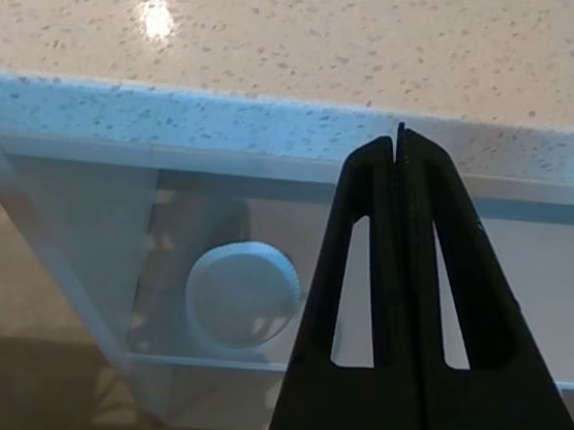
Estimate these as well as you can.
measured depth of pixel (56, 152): 283 millimetres
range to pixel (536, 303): 626 millimetres
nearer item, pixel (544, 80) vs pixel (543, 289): pixel (544, 80)
